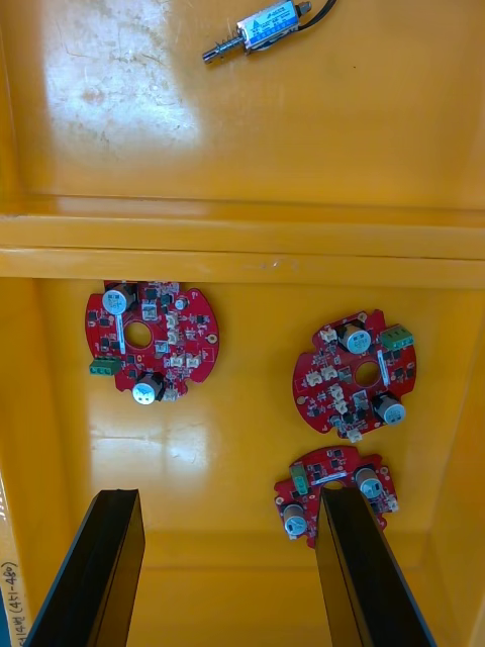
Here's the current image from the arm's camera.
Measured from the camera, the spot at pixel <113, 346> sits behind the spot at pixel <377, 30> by 52 millimetres.
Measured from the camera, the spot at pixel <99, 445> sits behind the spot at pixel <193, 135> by 70 millimetres.
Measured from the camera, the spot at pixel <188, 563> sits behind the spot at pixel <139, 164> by 104 millimetres.
